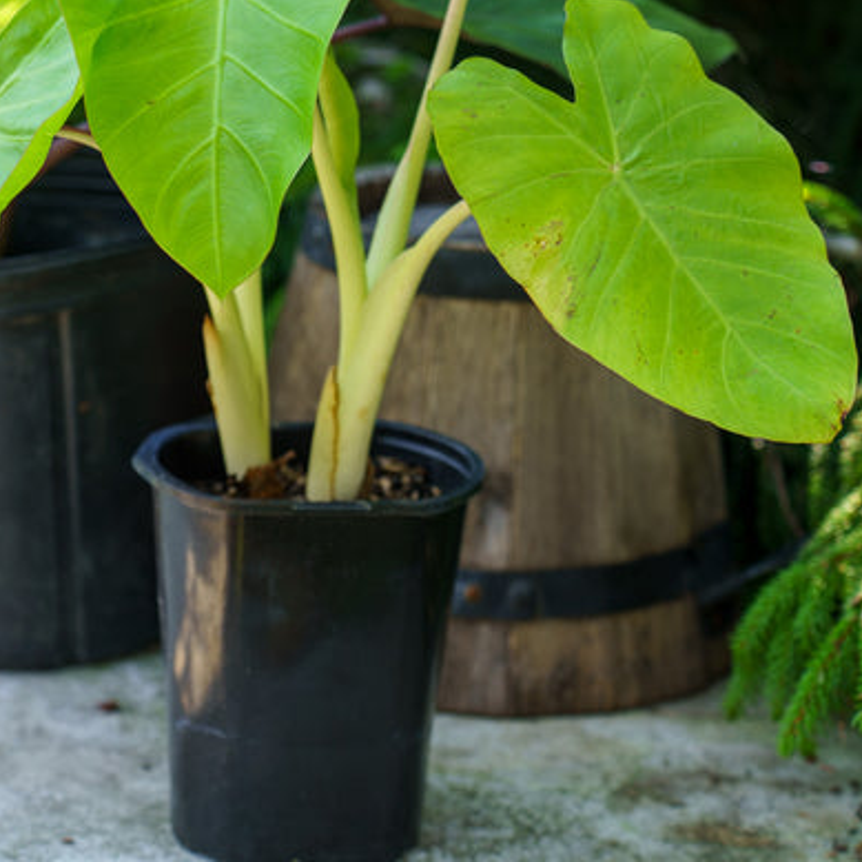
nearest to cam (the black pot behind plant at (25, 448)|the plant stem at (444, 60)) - the plant stem
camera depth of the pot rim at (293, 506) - 1.1 meters
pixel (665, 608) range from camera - 1.3 meters
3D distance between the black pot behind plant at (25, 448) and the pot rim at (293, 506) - 0.3 meters
